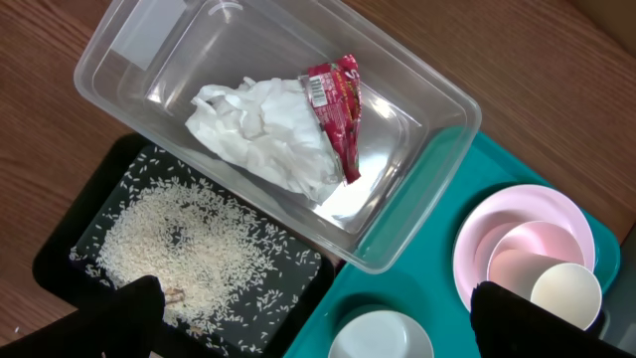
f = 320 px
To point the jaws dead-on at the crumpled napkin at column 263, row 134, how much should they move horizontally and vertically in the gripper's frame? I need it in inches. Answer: Left 2.3 in, down 1.4 in
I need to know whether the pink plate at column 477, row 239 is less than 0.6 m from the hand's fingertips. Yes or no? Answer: Yes
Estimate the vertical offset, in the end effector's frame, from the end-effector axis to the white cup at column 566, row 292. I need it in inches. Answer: Down 6.7 in
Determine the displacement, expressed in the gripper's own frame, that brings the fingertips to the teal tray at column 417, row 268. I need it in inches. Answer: Right 4.8 in, down 8.0 in, forward 9.5 in
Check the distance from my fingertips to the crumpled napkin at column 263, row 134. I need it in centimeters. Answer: 26.9 cm
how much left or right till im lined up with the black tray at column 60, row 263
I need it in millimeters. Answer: Left 290 mm
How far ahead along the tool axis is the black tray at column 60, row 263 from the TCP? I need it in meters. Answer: 0.208 m
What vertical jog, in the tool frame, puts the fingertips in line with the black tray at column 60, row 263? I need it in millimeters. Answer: Down 167 mm
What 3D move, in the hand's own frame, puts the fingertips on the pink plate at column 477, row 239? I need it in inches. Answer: Right 7.7 in, down 6.6 in, forward 10.1 in
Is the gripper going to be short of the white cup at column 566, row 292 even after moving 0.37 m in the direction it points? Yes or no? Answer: No
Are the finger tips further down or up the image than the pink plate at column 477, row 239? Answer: Down
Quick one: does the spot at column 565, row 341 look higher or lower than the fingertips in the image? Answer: Lower
